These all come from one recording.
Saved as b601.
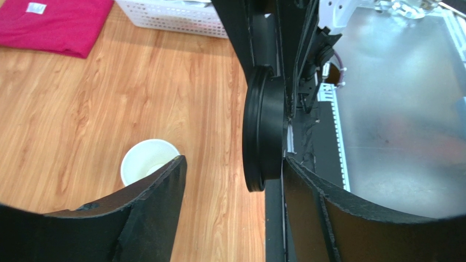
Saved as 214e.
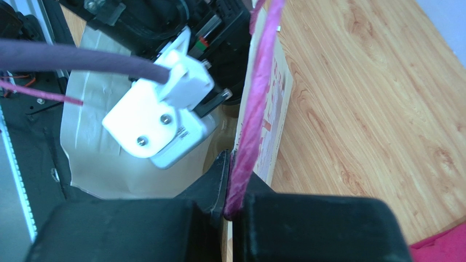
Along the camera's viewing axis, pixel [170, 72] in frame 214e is ninety-four millimetres out.
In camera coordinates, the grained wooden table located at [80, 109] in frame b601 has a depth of four hundred seventy-eight millimetres.
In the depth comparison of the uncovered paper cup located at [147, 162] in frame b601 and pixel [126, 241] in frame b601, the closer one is pixel [126, 241] in frame b601.
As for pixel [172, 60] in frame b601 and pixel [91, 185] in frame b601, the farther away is pixel [172, 60] in frame b601.
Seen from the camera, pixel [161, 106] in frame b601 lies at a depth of four hundred ninety-eight millimetres.
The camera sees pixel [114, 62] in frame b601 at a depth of five hundred thirty-one millimetres.
